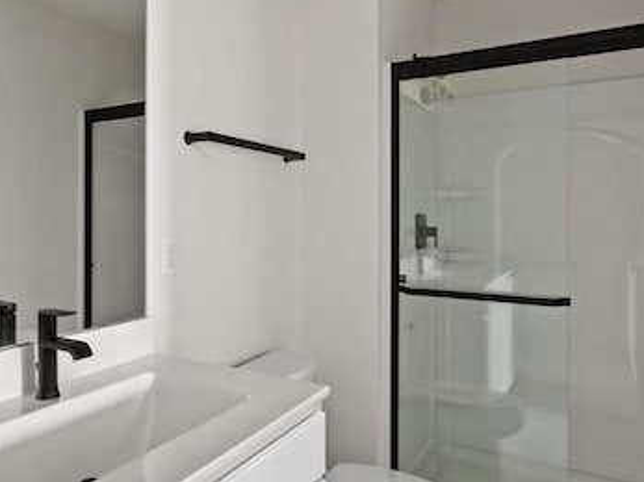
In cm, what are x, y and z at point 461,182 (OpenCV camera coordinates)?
(54, -24, 233)

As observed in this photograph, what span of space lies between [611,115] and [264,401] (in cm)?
212

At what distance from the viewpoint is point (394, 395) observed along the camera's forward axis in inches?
89.2

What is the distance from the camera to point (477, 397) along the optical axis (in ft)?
7.93

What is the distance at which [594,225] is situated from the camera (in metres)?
2.60

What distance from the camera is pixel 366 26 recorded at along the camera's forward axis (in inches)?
85.0

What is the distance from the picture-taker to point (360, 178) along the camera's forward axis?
220 centimetres

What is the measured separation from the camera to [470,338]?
2356 mm

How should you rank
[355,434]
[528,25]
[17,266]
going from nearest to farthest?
[17,266] → [355,434] → [528,25]

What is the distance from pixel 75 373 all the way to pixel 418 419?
1534mm

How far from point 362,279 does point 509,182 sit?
68 cm

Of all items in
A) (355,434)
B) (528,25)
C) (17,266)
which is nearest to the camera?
(17,266)

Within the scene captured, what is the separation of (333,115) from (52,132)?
1.23m

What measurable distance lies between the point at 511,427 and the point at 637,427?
58 cm

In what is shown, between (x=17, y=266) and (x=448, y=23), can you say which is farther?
(x=448, y=23)

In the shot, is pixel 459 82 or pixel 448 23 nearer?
pixel 459 82

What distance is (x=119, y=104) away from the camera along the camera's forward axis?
1392 millimetres

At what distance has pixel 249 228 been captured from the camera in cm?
196

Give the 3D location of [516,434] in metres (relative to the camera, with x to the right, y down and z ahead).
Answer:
(0.74, 0.75, 2.37)

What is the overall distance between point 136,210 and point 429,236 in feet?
4.21

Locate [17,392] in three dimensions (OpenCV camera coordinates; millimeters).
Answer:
(-621, 308, 1100)

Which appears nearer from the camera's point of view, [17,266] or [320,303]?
[17,266]

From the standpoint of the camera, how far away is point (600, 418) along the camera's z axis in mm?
2594
